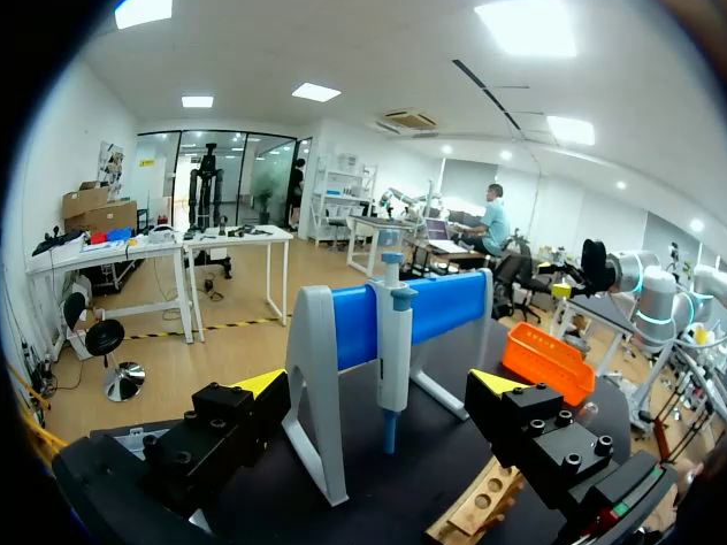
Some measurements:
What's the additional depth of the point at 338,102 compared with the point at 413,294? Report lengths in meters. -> about 3.13 meters
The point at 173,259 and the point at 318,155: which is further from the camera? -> the point at 318,155
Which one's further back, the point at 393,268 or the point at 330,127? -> the point at 330,127
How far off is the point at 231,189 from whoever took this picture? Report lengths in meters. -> about 4.66 meters
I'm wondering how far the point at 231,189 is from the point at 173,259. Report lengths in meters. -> about 2.51 meters
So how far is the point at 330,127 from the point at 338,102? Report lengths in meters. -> about 0.89 meters
